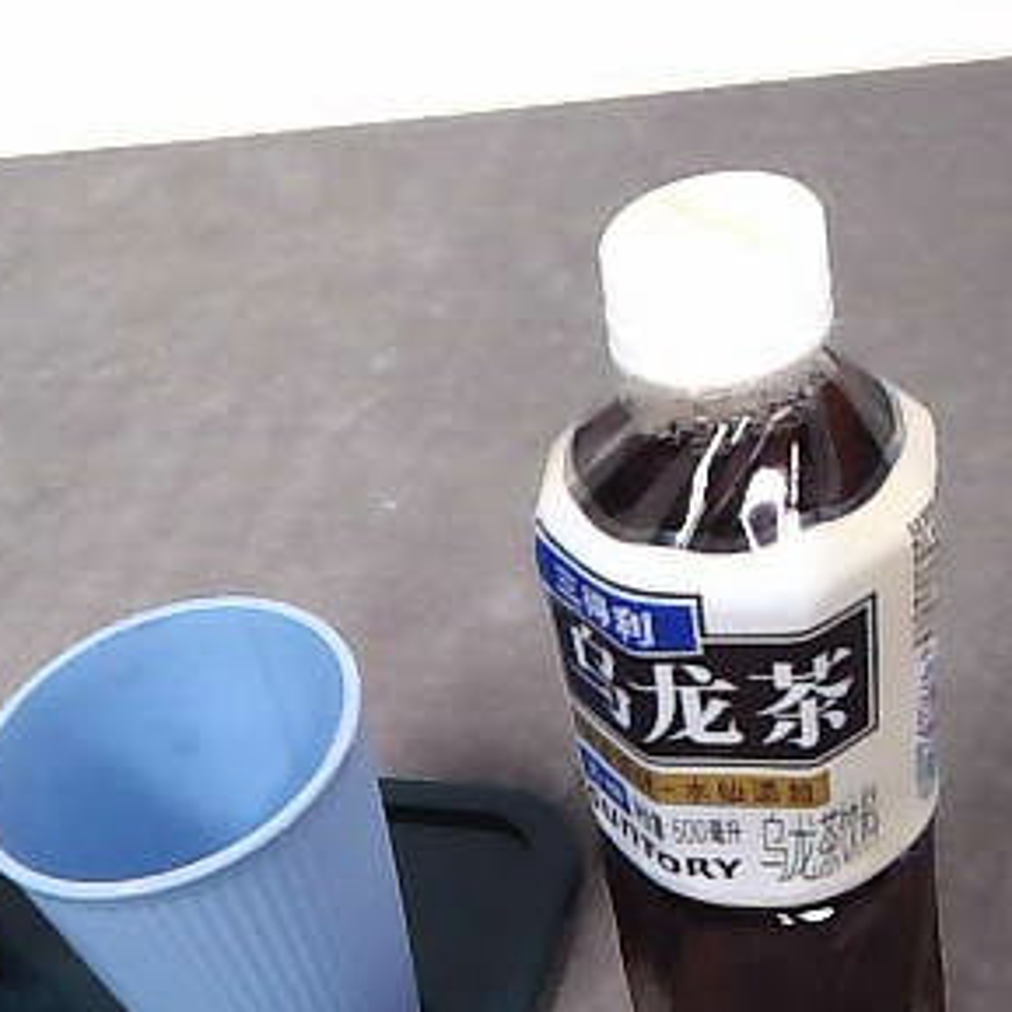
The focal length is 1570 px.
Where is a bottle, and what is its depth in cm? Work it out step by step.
Pixel: (733, 520)
Endpoints: (567, 684), (931, 678)
Size in pixels = √((931 - 567)² + (684 - 678)²) = 364 px
Physical size ≈ 5.5 cm
Depth = focal length × physical size / size in pixels = 1570 × 5.5 / 364 = 23.7 cm
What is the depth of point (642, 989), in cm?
31.2
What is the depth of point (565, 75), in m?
0.711
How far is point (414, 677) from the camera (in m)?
0.472
